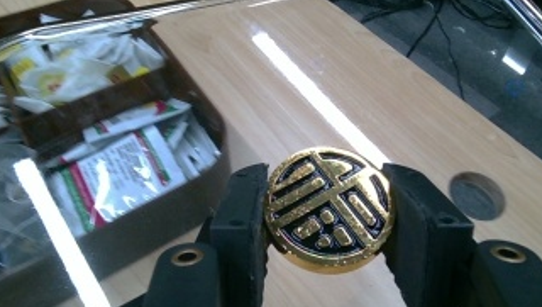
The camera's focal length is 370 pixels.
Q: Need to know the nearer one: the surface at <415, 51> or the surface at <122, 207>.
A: The surface at <122, 207>
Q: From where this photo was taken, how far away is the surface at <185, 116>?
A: ~30.1 cm
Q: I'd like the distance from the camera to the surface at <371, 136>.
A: ~34.9 cm
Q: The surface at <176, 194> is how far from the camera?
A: ~24.5 cm
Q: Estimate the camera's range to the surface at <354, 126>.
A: ~35.7 cm
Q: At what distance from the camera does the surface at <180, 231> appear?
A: ~28.2 cm
